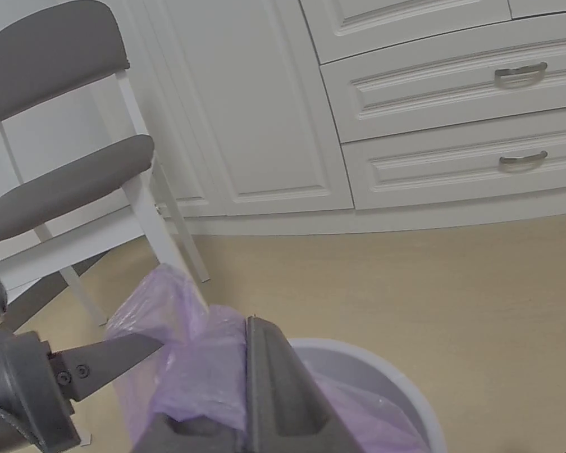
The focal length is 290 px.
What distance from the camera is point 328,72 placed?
1.836 ft

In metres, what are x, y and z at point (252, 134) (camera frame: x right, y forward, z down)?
(-0.074, 0.715, -0.233)

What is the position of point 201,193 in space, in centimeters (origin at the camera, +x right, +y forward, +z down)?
(-26.1, 90.5, -10.2)

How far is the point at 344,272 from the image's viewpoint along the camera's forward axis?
0.690 metres

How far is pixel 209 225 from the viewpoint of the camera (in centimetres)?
99.3

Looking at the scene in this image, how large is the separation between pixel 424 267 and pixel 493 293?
0.156 metres

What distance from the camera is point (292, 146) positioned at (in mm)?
700

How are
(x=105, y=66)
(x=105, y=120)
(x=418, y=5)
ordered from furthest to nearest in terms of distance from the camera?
(x=105, y=120) > (x=105, y=66) > (x=418, y=5)

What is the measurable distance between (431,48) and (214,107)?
529 mm

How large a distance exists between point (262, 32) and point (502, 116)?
536 mm

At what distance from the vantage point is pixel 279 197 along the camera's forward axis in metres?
0.806

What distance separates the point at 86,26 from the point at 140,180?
47.5 cm

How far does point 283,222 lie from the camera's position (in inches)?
34.30

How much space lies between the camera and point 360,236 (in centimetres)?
78.9

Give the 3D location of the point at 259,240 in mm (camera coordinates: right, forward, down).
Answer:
(-72, 920, 44)

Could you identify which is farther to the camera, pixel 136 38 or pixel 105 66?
pixel 136 38

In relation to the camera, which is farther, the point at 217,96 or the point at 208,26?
the point at 217,96

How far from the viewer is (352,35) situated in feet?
1.634

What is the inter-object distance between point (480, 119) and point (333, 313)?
488 mm

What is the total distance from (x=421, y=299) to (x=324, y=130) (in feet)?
1.359

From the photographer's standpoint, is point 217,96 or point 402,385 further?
point 217,96

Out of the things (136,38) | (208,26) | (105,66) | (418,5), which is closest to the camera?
(418,5)

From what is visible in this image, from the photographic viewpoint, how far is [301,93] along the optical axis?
0.609 meters
